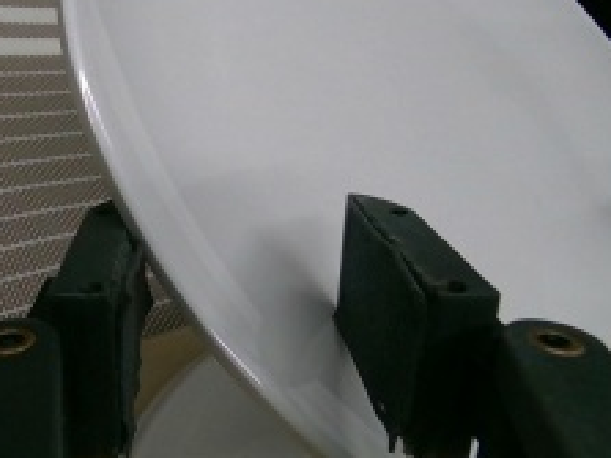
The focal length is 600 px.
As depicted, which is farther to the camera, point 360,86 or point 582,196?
point 582,196

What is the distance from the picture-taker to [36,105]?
0.255 m

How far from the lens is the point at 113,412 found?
7.4 cm

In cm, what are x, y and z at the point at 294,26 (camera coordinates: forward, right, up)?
(15.4, -0.3, 5.2)

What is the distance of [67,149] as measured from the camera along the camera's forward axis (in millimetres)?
251

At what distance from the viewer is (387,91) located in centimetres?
17.0

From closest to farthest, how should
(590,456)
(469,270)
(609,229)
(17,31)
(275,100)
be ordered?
(590,456) < (469,270) < (275,100) < (609,229) < (17,31)

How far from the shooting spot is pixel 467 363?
0.078 meters

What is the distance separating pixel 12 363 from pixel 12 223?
7.02 inches

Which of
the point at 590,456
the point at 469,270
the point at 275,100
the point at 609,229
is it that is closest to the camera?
the point at 590,456

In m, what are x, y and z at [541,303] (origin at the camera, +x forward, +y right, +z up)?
(0.161, 0.057, -0.018)

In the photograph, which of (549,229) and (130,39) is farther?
(549,229)

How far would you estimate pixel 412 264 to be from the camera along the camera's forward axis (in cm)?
8.1

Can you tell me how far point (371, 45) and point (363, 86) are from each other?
1.6 cm

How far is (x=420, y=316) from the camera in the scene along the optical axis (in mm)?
76

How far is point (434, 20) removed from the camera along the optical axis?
193 mm

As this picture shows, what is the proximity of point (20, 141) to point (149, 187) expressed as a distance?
18.1 cm

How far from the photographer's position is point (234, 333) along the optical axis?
0.089m

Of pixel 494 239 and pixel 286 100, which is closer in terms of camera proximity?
pixel 286 100

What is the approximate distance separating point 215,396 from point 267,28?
127mm

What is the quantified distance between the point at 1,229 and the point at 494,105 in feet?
0.586

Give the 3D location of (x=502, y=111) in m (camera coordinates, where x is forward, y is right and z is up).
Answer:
(0.194, 0.059, 0.036)
